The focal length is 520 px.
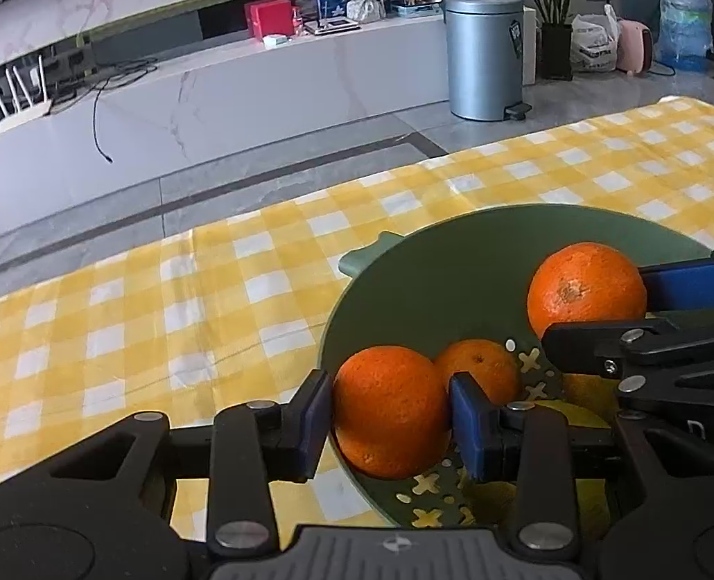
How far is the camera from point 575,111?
1553 millimetres

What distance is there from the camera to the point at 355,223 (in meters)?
0.406

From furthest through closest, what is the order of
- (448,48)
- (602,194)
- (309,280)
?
(448,48), (602,194), (309,280)

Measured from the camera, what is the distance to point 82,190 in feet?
4.636

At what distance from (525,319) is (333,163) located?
1.213m

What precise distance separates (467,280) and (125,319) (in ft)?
0.799

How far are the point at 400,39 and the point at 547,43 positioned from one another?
661 mm

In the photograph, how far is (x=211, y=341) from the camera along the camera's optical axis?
0.322 meters

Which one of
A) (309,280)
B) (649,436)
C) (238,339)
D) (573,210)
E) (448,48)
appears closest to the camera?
(649,436)

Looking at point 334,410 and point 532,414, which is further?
point 334,410

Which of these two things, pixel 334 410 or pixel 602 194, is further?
pixel 602 194

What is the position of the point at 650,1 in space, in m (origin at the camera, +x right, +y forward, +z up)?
(1.450, 1.980, 1.440)

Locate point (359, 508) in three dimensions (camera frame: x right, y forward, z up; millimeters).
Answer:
(0, 222, -100)

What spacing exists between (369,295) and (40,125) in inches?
57.91

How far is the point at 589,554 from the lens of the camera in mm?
57

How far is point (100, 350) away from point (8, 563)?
307 mm

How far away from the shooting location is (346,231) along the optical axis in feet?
1.313

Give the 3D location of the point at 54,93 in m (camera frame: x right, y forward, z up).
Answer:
(-0.997, 1.383, 0.617)

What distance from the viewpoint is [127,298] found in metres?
0.368

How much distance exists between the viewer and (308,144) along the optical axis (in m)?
1.542

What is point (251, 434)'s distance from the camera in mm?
94

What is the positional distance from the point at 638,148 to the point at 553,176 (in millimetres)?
125
